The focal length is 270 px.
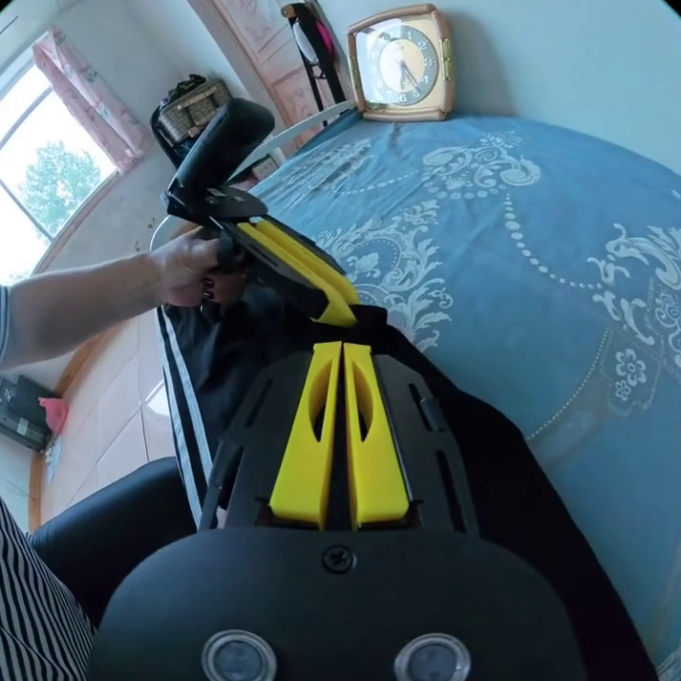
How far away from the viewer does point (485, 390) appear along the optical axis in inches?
8.62

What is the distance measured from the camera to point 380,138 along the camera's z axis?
644mm

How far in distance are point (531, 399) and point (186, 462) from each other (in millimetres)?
361

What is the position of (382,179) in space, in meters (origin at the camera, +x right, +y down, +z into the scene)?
(0.086, -0.333, 0.494)

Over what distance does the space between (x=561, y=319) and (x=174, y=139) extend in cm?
254.6

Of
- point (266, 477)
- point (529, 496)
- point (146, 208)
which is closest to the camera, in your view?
point (266, 477)

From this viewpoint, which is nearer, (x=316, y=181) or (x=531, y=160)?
(x=531, y=160)

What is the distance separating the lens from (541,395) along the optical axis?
19.4cm

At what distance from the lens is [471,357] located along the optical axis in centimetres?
24.1

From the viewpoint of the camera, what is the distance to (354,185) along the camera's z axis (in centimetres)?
51.8

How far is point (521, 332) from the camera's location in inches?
9.11

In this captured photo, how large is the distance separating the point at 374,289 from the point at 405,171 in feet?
1.100

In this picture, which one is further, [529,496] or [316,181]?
[316,181]

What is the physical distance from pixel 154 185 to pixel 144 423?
237.4 centimetres

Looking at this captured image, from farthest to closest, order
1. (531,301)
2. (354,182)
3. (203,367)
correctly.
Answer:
(354,182), (203,367), (531,301)

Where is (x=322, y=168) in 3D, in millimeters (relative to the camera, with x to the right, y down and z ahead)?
(-49, -470, 649)

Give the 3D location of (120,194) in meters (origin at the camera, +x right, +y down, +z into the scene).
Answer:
(-2.217, -1.508, 1.931)

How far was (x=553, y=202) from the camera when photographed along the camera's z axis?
30.0 cm

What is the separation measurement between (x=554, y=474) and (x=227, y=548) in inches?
9.23

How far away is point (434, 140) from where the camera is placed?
0.529 metres

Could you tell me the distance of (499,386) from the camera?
0.216 m

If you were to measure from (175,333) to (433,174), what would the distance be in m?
0.548

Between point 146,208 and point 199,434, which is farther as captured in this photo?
point 146,208
